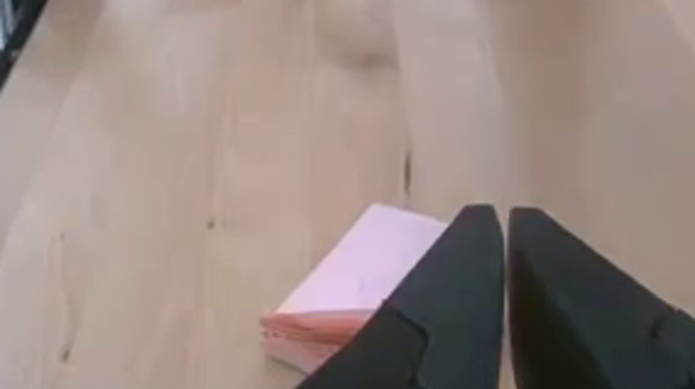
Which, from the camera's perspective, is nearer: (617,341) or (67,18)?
(617,341)

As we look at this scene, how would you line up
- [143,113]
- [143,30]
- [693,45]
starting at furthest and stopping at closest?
[143,30], [143,113], [693,45]

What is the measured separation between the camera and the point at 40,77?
479mm

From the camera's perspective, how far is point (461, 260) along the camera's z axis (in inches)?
3.37

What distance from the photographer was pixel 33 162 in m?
0.417

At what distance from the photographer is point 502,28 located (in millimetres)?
411

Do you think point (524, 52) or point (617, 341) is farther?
point (524, 52)

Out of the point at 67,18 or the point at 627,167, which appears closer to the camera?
the point at 627,167

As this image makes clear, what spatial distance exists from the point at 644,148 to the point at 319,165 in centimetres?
14.5

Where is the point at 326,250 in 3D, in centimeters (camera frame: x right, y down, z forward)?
(-0.7, 2.2, 32.8)

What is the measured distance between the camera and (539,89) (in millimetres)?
370

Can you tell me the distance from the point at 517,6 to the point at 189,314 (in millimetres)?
238

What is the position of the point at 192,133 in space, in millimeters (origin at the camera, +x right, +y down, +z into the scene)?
(-76, -32, 405)

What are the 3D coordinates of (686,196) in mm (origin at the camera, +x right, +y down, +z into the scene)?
(135, 1, 303)

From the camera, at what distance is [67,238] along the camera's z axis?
1.211 feet

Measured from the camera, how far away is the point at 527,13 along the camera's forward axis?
41.6cm

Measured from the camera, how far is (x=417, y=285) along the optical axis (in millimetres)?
80

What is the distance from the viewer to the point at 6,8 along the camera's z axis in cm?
52.0

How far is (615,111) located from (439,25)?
0.120 m

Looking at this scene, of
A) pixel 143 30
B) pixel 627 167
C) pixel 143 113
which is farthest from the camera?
pixel 143 30

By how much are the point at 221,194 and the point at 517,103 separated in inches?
5.60

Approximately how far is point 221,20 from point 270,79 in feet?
0.261

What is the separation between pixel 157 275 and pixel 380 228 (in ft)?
0.311
